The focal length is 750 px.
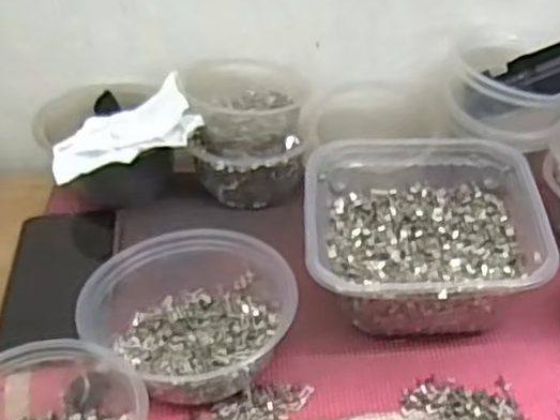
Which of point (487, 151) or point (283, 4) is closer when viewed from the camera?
point (487, 151)

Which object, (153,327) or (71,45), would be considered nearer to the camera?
(153,327)

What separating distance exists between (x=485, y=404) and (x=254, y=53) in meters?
0.378

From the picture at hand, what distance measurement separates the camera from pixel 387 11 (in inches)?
26.23

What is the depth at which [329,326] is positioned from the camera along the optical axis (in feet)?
1.775

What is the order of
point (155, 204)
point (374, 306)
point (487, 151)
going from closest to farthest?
1. point (374, 306)
2. point (487, 151)
3. point (155, 204)

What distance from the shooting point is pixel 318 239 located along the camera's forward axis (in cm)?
53.0

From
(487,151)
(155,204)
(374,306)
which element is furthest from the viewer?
(155,204)

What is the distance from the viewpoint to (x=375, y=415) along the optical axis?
0.486 m

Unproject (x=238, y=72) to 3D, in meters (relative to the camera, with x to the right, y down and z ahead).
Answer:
(-0.033, -0.121, 0.700)

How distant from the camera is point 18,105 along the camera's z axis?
710 mm

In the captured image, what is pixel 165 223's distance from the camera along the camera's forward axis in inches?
25.79

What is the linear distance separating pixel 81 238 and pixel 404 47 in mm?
336

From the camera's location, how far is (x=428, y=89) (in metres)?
0.665

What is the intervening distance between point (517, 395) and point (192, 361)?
0.220m

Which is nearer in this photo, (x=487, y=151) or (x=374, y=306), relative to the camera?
(x=374, y=306)

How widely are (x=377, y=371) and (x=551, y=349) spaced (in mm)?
130

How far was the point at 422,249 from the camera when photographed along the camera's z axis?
572 millimetres

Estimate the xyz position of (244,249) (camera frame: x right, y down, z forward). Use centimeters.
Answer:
(-2.3, 2.8, 54.0)

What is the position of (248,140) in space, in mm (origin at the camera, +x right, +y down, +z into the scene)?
(-22, -54, 624)

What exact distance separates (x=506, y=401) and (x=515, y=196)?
0.163 metres

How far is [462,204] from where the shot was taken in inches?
23.52

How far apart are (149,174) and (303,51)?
0.172m
